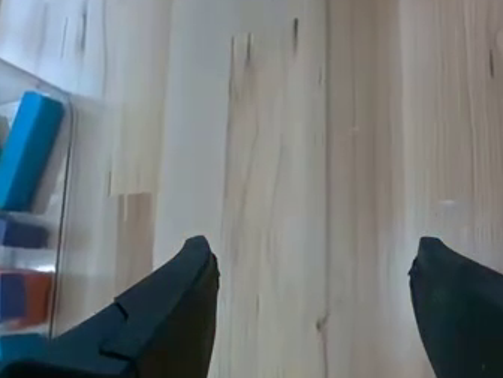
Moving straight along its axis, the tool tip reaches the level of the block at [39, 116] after 0.20 m.
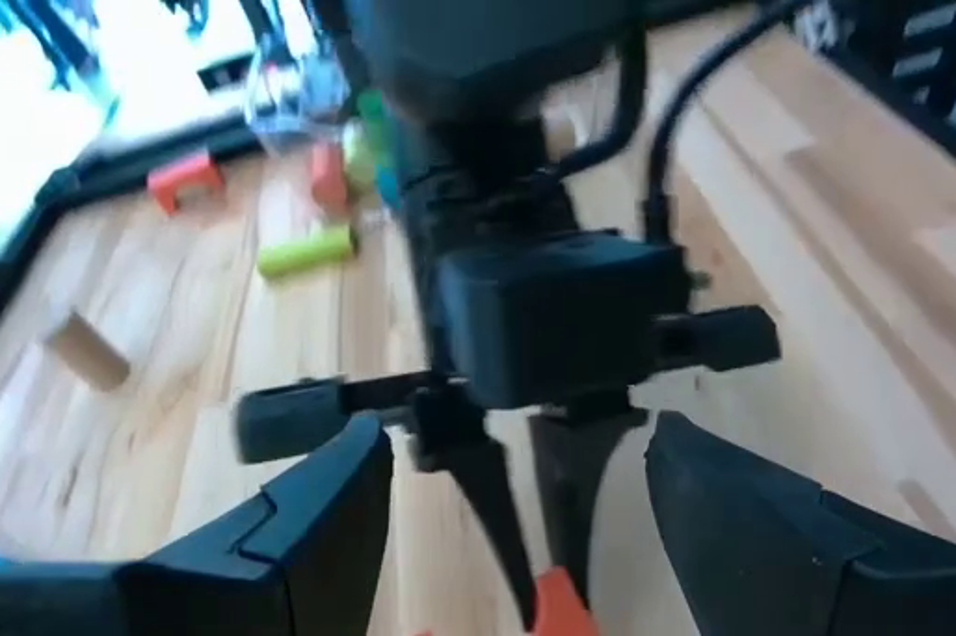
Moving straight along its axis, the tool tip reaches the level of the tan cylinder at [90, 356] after 0.29 m.
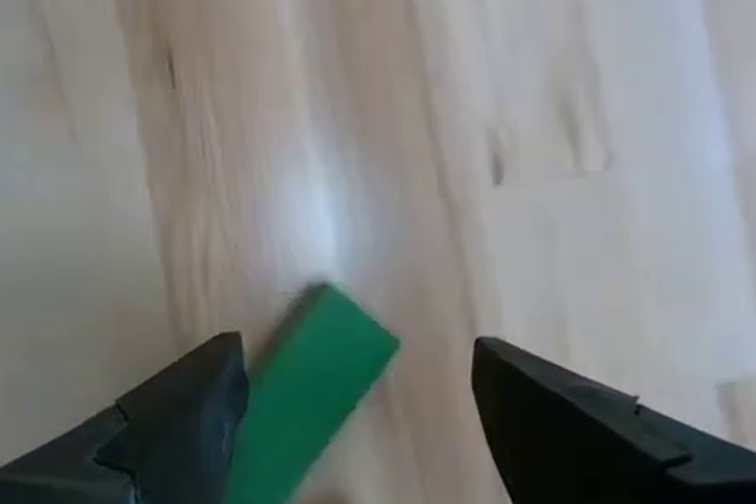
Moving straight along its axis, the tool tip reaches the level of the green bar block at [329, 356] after 0.02 m.
